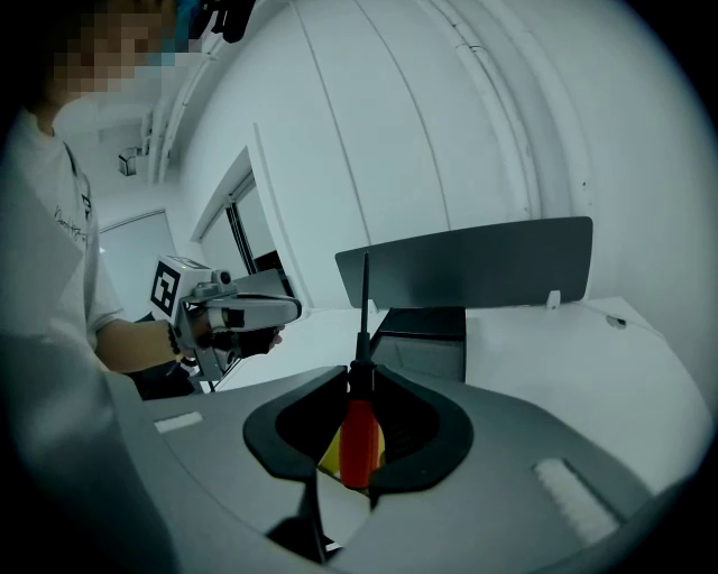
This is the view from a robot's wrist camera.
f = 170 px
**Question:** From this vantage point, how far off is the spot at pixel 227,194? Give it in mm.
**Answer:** 1224 mm

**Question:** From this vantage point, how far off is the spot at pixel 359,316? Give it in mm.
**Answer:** 658 mm

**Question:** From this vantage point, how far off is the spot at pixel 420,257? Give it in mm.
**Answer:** 480 mm

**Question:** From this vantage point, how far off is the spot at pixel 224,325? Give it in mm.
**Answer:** 159 mm

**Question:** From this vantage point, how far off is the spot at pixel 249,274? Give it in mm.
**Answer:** 1530 mm

